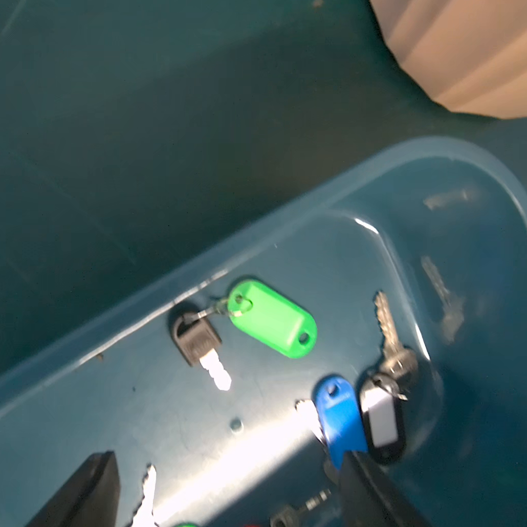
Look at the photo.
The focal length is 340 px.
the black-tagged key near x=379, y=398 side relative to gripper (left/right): Right.
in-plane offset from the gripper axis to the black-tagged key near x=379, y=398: Right: 79 mm; down: 54 mm.
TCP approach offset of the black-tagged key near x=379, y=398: 66 mm.
